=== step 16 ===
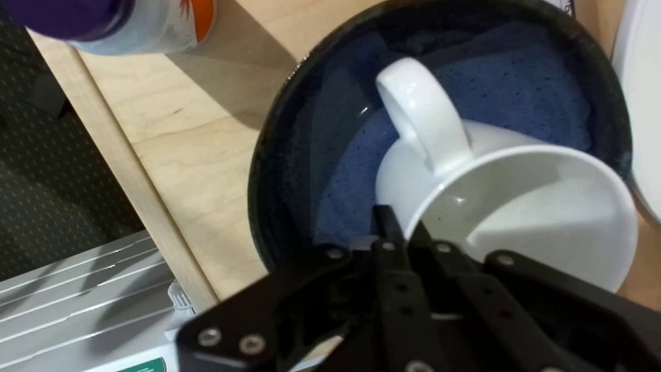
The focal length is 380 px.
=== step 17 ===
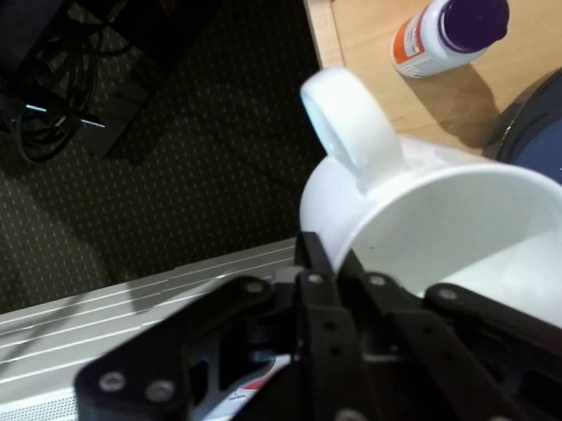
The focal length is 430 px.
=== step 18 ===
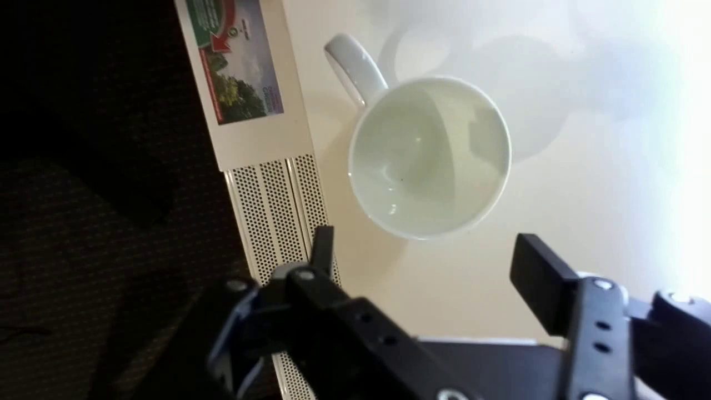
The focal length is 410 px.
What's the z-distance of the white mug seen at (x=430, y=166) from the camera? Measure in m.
It's about 0.315 metres away.
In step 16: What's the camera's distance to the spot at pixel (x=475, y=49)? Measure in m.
Somewhere near 0.207 metres.
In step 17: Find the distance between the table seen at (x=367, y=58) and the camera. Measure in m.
Roughly 0.391 metres from the viewpoint.
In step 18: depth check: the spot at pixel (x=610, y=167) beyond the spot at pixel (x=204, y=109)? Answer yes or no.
No
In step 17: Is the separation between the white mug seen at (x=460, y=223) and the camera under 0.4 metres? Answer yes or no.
Yes
